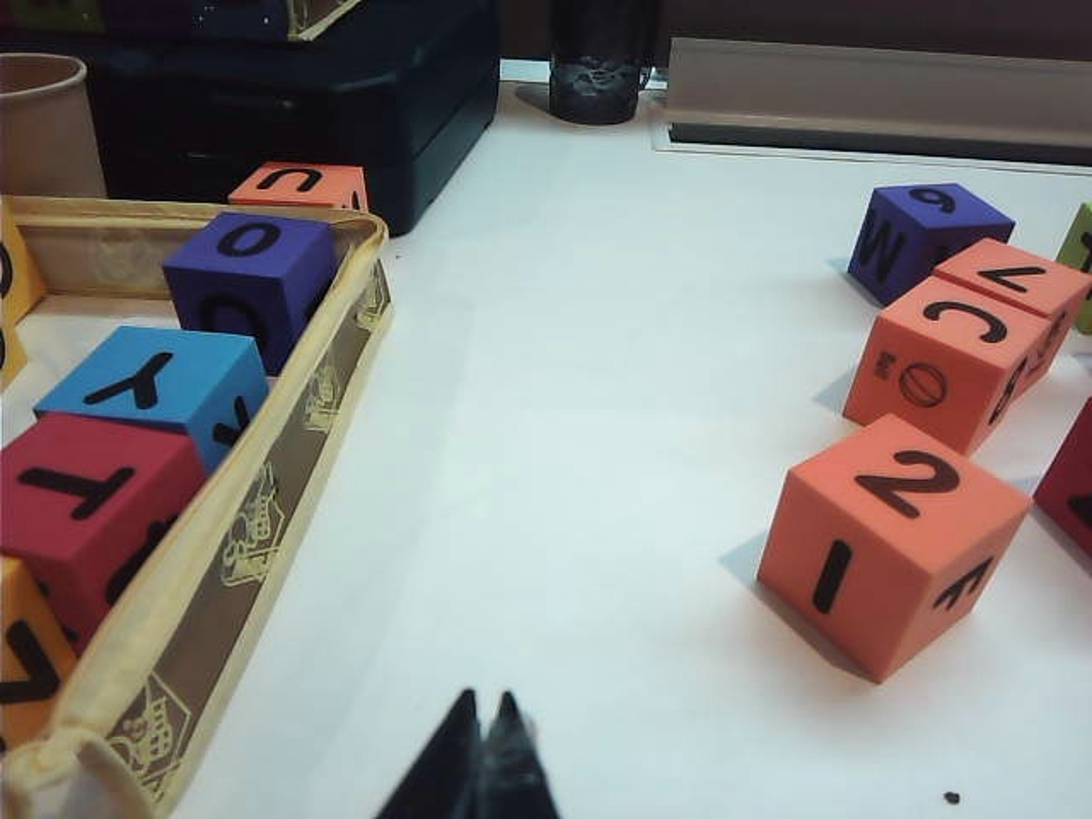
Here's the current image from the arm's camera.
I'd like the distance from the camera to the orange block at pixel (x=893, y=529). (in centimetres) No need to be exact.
21cm
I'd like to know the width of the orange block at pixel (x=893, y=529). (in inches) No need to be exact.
3in
